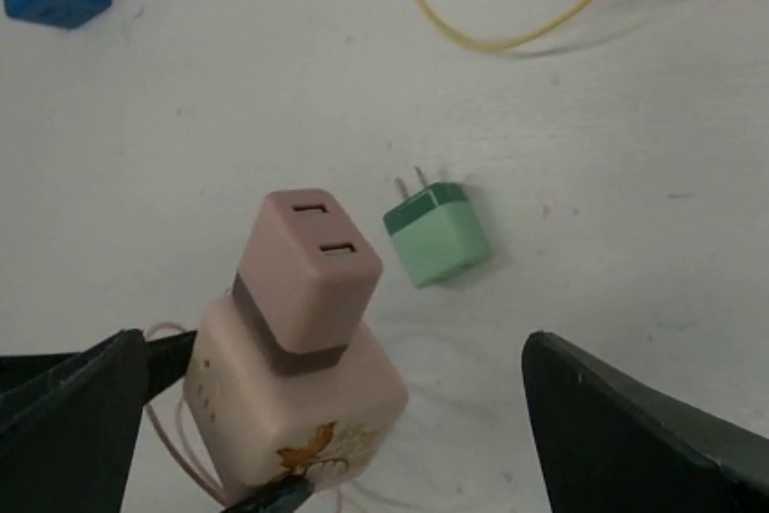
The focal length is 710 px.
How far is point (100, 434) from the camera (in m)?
0.118
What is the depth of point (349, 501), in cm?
44.6
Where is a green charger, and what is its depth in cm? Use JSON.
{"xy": [437, 235], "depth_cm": 36.5}
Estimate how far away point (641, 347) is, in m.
0.331
